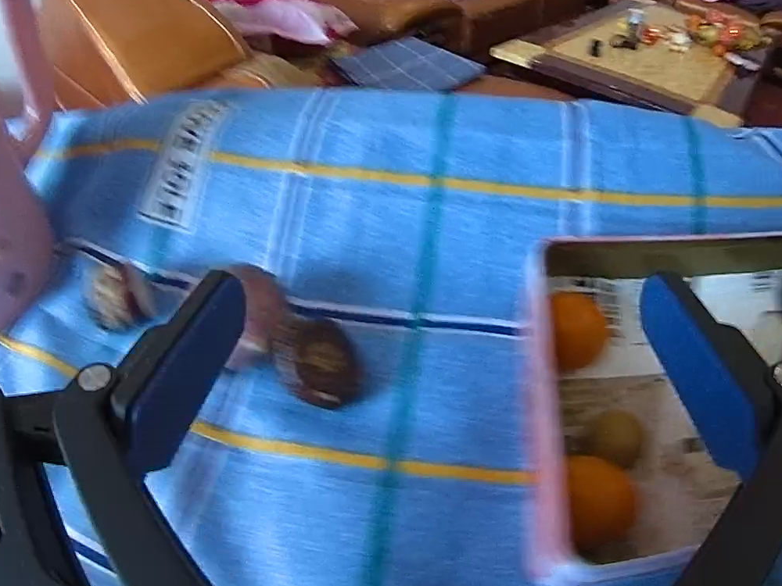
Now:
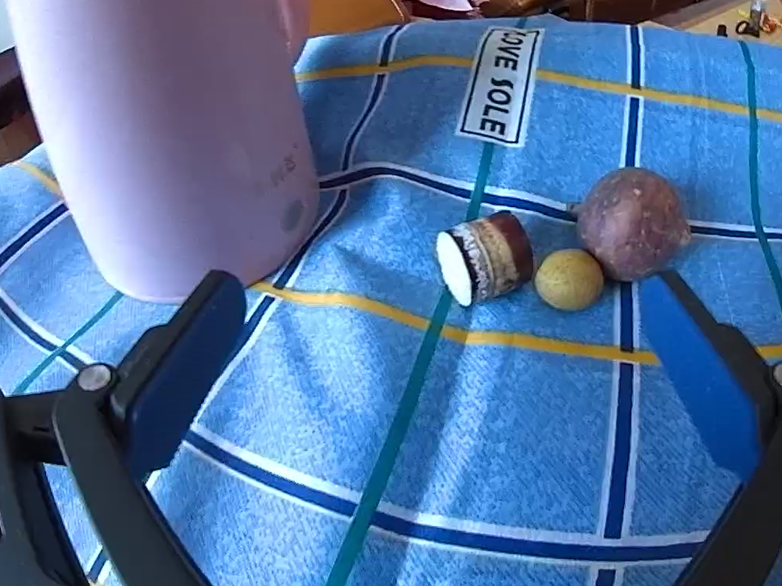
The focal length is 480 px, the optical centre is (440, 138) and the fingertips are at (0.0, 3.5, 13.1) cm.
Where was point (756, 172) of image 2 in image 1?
[431, 250]
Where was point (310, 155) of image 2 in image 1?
[44, 227]
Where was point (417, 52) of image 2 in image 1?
[127, 135]
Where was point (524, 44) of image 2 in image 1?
[208, 124]
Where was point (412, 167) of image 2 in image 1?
[103, 247]
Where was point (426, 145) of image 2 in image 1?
[116, 226]
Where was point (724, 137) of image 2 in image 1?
[395, 212]
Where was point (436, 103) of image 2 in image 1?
[126, 186]
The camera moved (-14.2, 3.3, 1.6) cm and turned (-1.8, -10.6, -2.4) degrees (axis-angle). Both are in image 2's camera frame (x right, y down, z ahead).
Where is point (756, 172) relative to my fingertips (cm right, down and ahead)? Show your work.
In image 1: (431, 250)
Lens distortion: too large to triangulate
Estimated depth ≈ 22.9 cm
Right of the camera ≈ 17.9 cm
Down from the camera ≈ 1.9 cm
Offset = (right, down, depth) − fingertips = (17.9, 1.9, 22.9) − (0.0, 3.5, 13.1) = (17.9, -1.6, 9.8) cm
Between the fingers? no
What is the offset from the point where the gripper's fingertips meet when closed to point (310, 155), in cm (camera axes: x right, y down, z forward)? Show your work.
In image 1: (44, 227)
Lens distortion: too large to triangulate
Estimated depth ≈ 23.8 cm
Right of the camera ≈ -6.6 cm
Down from the camera ≈ 0.8 cm
Offset = (right, down, depth) − fingertips = (-6.6, 0.8, 23.8) − (0.0, 3.5, 13.1) = (-6.6, -2.7, 10.7) cm
Between the fingers? no
